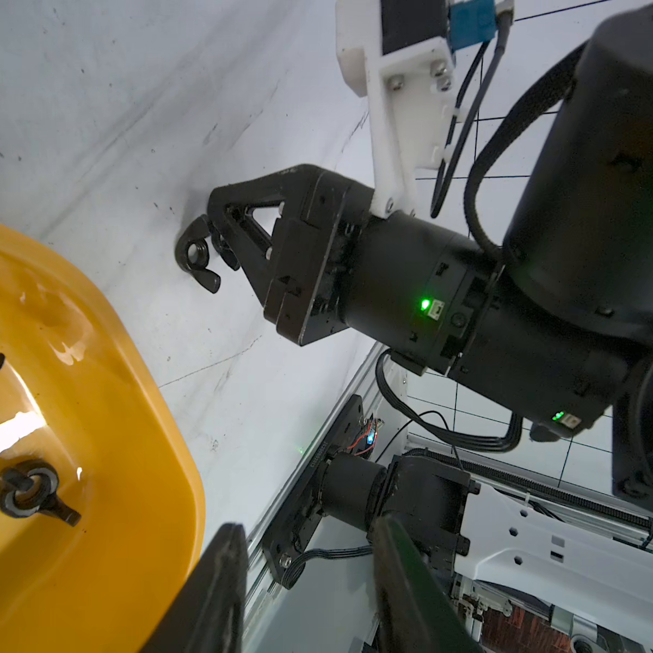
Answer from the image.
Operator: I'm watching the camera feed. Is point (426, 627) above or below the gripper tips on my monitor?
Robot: below
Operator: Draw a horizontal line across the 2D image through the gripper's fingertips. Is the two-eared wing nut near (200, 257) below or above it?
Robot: above
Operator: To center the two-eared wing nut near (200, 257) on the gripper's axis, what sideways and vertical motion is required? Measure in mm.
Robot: left 53, then up 26
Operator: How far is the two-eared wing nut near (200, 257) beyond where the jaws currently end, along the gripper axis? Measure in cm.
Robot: 14.0
